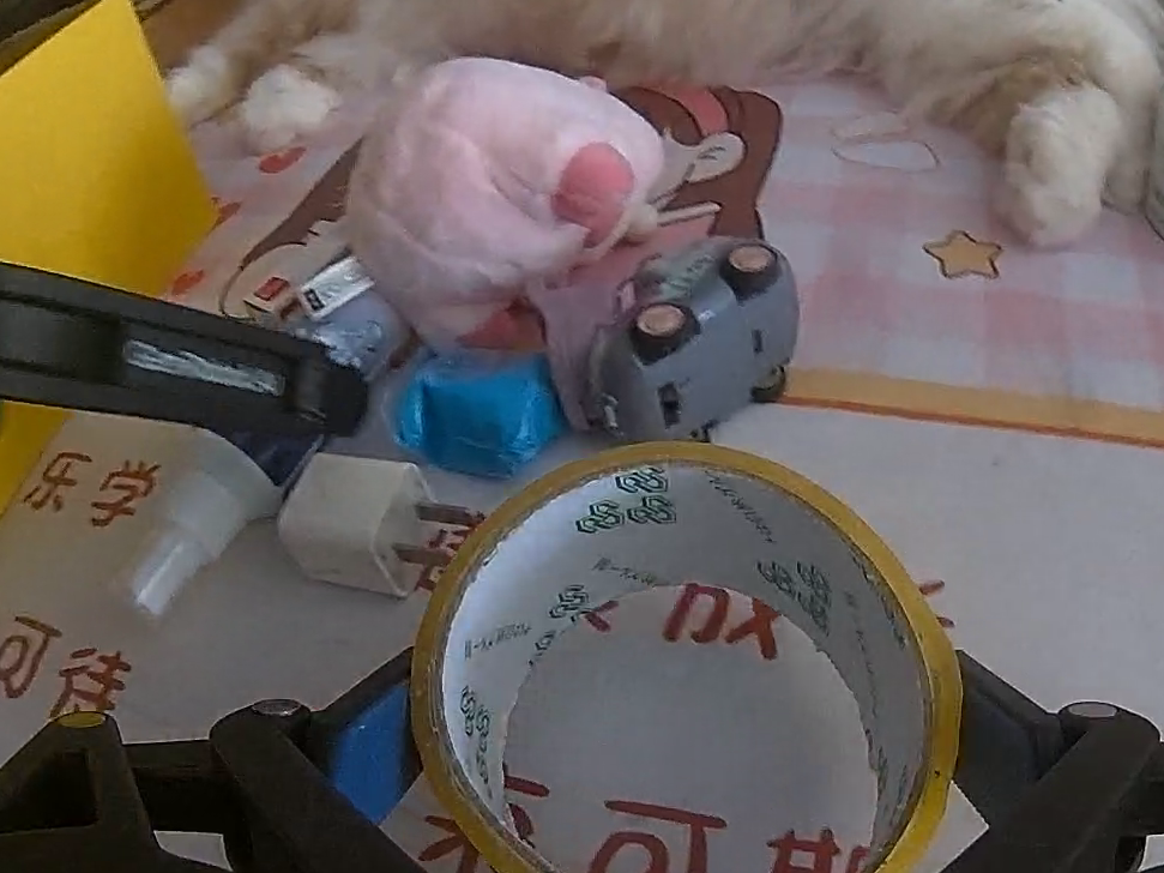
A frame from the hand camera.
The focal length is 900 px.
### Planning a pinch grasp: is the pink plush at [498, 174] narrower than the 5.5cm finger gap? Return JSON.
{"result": false}

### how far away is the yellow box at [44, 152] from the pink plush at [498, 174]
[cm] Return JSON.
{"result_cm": 18.5}

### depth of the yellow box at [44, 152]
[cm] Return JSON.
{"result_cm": 24.5}

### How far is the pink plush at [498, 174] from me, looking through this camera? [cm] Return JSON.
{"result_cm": 21.6}

